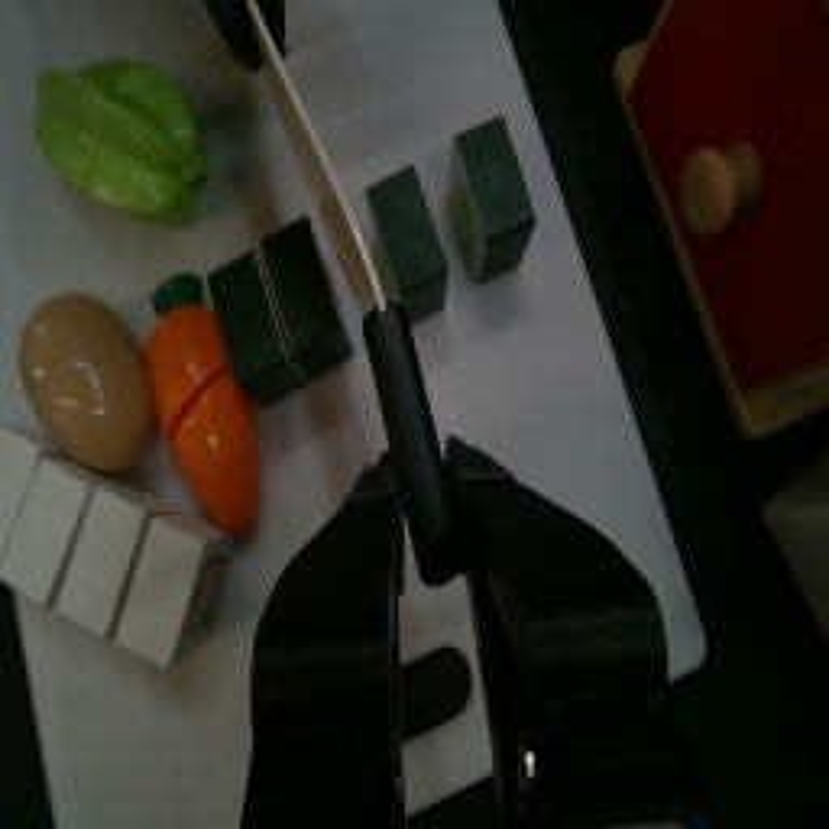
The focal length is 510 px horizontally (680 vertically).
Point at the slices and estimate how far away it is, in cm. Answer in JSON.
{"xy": [406, 238], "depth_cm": 21.0}
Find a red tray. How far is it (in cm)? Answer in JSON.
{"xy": [752, 163], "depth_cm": 19.0}
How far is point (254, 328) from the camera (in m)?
0.209
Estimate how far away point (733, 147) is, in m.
0.195
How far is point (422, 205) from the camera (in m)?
0.212
